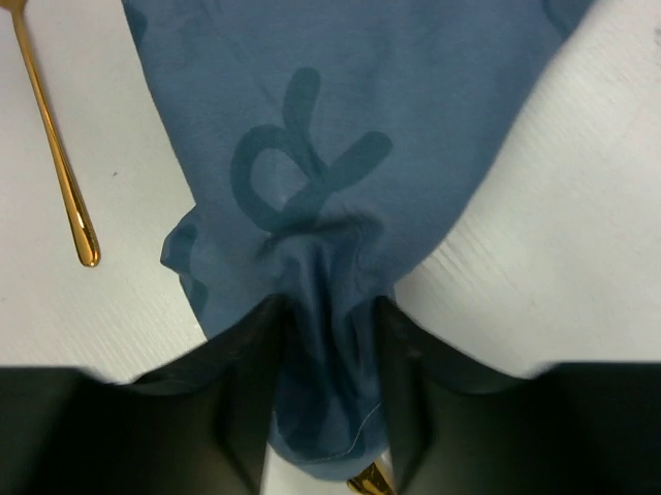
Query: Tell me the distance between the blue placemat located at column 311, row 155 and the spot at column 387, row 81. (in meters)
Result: About 0.044 m
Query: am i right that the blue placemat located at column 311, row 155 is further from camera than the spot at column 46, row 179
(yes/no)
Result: No
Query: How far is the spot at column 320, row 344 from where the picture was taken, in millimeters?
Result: About 141 mm
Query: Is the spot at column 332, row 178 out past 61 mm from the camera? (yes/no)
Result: Yes
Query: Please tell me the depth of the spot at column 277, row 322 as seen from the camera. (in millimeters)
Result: About 124 mm
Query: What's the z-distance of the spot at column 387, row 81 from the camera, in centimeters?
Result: About 16.1 cm
